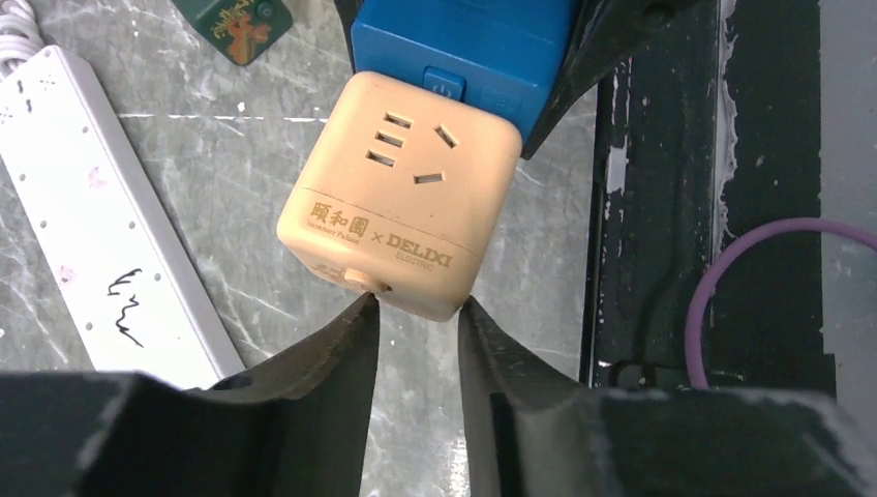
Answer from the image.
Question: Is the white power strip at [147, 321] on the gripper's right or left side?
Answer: left

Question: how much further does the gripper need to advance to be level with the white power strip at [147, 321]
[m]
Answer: 0.063 metres

